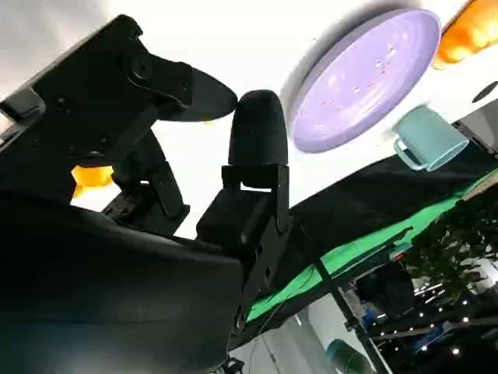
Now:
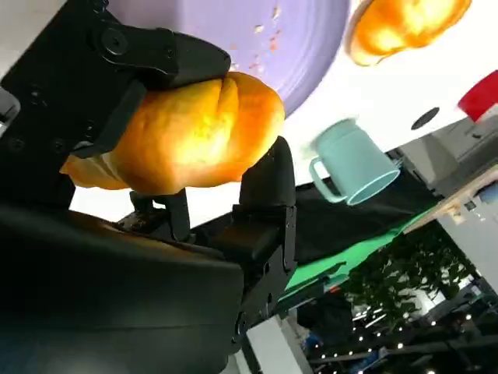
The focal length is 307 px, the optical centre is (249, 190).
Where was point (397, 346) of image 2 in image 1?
[462, 320]
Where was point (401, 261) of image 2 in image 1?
[460, 230]
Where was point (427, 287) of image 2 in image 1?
[493, 255]
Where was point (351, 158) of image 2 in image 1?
[428, 135]
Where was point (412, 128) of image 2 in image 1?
[473, 101]
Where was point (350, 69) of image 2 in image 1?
[431, 73]
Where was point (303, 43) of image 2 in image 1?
[402, 65]
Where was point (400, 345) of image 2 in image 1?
[465, 319]
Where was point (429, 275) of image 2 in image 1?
[494, 243]
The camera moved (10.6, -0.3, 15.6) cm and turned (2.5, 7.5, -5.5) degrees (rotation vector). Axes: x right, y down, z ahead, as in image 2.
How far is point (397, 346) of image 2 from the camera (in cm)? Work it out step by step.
Match in image 1: (462, 320)
Lens distortion: small
Corrected for the turn = (462, 320) rotated by (-2.5, -7.5, 5.5) degrees = (398, 343)
Disparity in y = 343 - 346 = -3 px, too small to triangulate
Depth by eye ~ 514.8 cm
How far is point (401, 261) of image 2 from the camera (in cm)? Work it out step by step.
Match in image 1: (460, 230)
Lens distortion: small
Corrected for the turn = (460, 230) rotated by (-2.5, -7.5, 5.5) degrees = (402, 257)
Disparity in y = 257 - 261 = -4 px, too small to triangulate
Depth by eye ~ 366.4 cm
